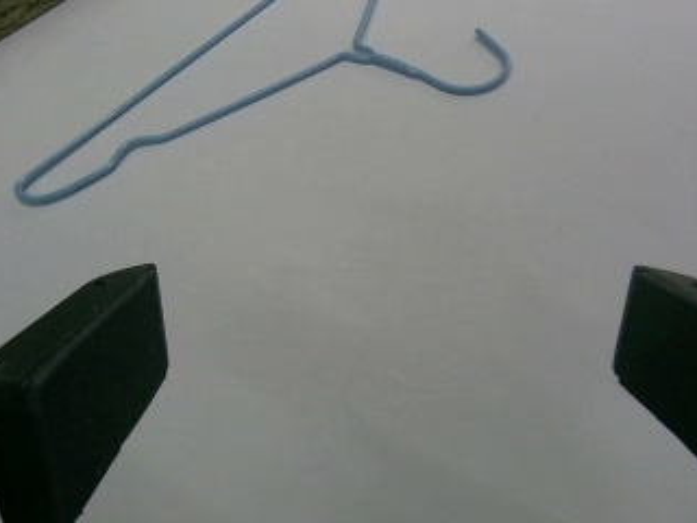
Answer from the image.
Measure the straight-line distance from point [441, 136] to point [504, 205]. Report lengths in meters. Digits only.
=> 0.057
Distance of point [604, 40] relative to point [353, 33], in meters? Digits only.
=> 0.156
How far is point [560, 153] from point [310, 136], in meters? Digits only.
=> 0.133
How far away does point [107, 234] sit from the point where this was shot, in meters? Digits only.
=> 0.247
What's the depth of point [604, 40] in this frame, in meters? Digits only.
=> 0.282
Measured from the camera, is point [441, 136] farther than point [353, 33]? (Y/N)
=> N.
